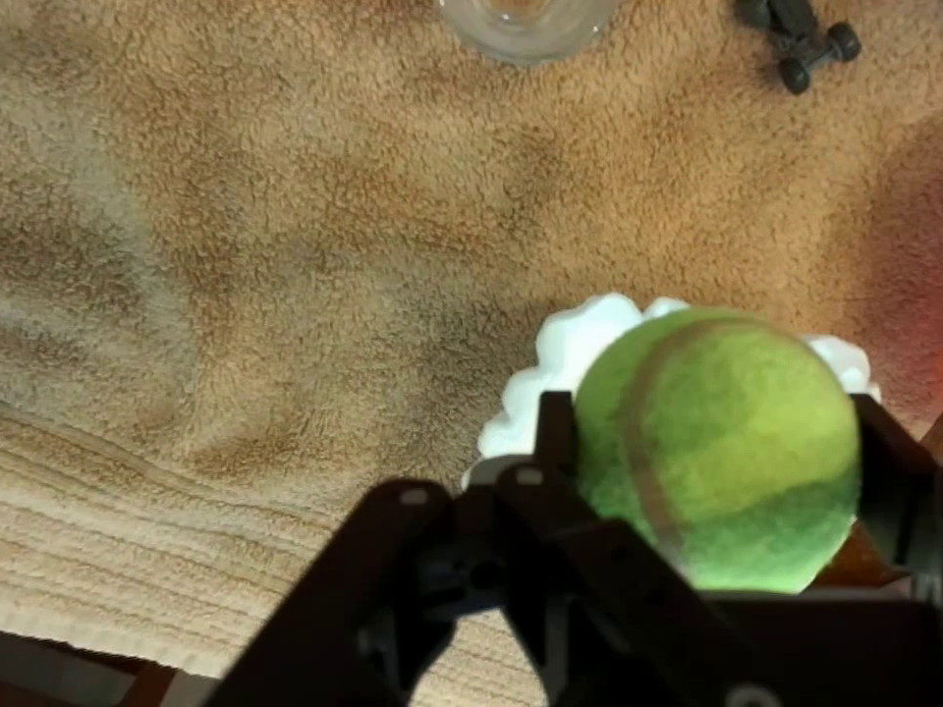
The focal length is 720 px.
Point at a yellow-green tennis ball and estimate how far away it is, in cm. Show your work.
Location: (718, 433)
Endpoints: (603, 353), (845, 538)
Apparent size = √((845 − 603)² + (538 − 353)²) = 305 px
Actual size ≈ 6.0 cm
Depth = focal length × actual size ÷ apparent size = 720 × 6.0 ÷ 305 = 14.2 cm
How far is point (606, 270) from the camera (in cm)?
27.4
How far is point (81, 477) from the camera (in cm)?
28.4
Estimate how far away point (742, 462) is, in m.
0.14
